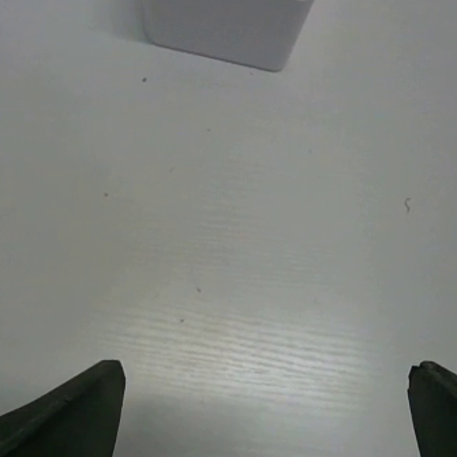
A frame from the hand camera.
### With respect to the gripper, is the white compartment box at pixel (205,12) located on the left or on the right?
left

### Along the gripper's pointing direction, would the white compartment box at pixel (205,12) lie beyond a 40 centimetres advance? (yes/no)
no

